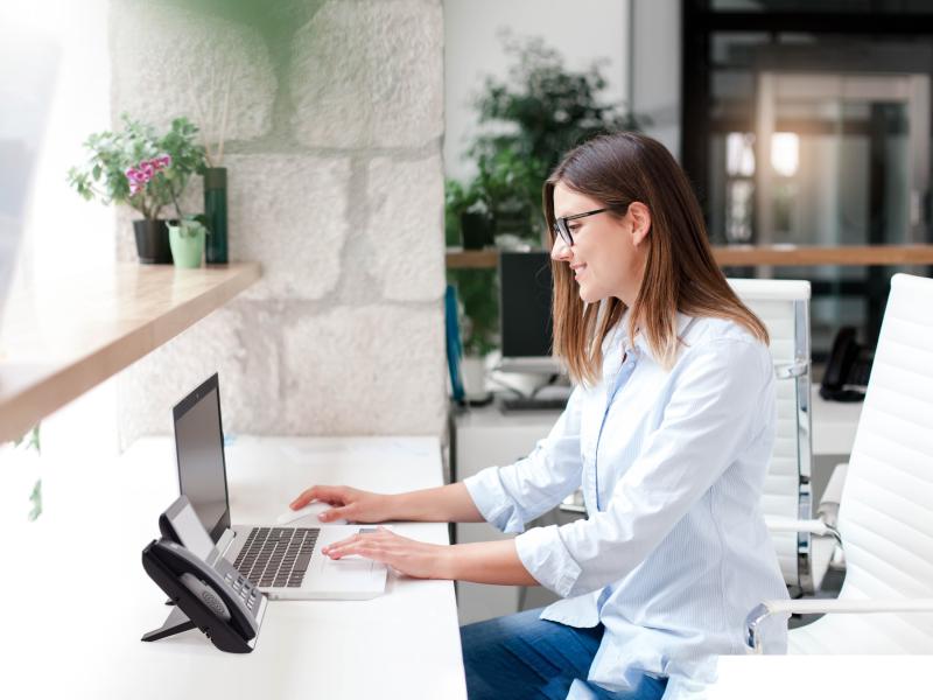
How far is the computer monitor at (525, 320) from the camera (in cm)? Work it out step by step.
Edge pixels: (528, 251), (530, 373)
True size across the view ~ 33.1 cm
Apparent size = sqrt((530 - 528)**2 + (373 - 251)**2) = 122 px
Focal length ~ 1100 px
Distance from the camera = focal length * true size / apparent size = 1100 * 33.1 / 122 = 298.4 cm
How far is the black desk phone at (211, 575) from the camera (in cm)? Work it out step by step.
Edge pixels: (181, 495), (181, 631)
True size across the view ~ 16.2 cm
Apparent size = 631 - 495 = 136 px
Distance from the camera = focal length * true size / apparent size = 1100 * 16.2 / 136 = 131.0 cm
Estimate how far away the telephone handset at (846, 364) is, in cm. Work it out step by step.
Edge pixels: (856, 327), (839, 402)
True size across the view ~ 22.6 cm
Apparent size = sqrt((856 - 839)**2 + (402 - 327)**2) = 77 px
Distance from the camera = focal length * true size / apparent size = 1100 * 22.6 / 77 = 322.9 cm
